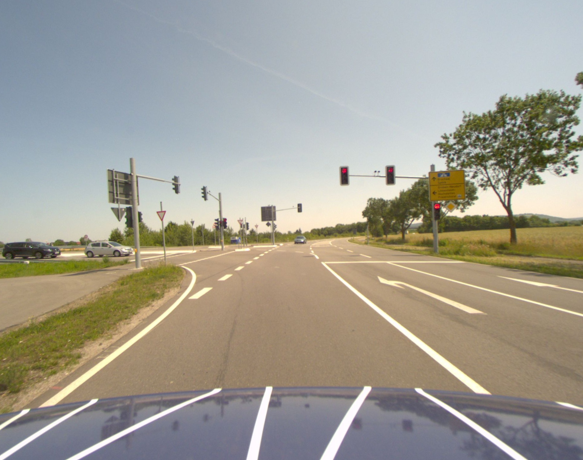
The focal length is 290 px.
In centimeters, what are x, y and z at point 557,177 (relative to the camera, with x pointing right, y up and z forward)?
(1890, 370, 2268)

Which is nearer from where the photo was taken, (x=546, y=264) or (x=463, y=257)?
(x=546, y=264)

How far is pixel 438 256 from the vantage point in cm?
2006

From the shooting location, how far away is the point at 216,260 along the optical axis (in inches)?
757

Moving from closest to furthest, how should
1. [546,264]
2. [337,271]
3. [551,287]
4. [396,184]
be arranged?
[551,287] → [337,271] → [546,264] → [396,184]

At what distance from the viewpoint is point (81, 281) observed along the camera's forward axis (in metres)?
12.4

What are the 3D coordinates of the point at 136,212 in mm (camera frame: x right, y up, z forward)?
(-8578, 957, 15412)

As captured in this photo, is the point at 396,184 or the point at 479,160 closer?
the point at 396,184

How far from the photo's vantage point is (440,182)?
20541mm

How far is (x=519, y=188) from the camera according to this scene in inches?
1137

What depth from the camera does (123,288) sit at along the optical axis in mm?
10227

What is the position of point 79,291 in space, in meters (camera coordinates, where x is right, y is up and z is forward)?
(-7.84, -2.27, 10.01)

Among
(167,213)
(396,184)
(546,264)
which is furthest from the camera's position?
(396,184)

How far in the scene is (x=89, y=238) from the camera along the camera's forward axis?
158ft

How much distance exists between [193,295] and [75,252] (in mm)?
35282

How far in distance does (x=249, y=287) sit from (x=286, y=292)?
67.0 inches

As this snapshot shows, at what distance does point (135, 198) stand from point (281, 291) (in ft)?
37.5

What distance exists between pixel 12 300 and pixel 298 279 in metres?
9.72

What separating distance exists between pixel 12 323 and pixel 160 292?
3478 mm

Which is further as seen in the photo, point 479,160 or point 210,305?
point 479,160

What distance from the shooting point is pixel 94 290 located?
33.1ft

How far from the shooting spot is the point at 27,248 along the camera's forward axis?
2505 cm

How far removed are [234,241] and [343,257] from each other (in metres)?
36.1
